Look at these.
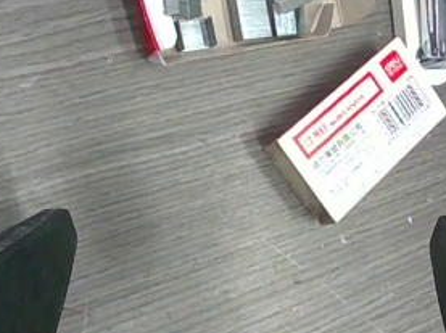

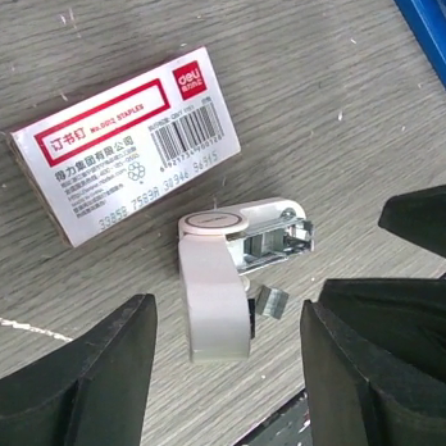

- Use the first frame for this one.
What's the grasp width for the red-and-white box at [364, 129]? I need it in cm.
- 3.7 cm
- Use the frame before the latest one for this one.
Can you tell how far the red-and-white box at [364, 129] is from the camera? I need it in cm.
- 23.5 cm
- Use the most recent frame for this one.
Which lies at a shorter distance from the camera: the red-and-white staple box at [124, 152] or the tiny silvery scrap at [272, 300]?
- the red-and-white staple box
